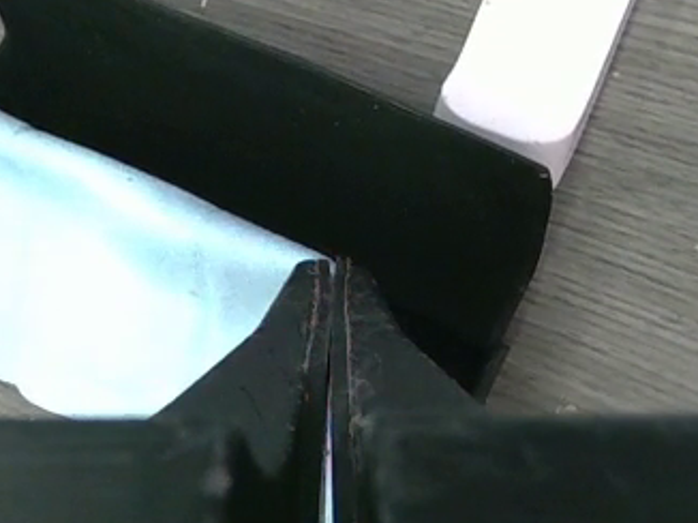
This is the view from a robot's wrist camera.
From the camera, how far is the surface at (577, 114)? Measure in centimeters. around 17 centimeters
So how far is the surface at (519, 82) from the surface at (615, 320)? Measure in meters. around 0.06 meters
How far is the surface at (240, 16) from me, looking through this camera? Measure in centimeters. around 22 centimeters
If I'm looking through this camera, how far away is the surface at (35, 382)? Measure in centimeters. around 20 centimeters
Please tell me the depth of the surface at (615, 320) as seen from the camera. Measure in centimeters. around 19 centimeters
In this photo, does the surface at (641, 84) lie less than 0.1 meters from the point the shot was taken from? no
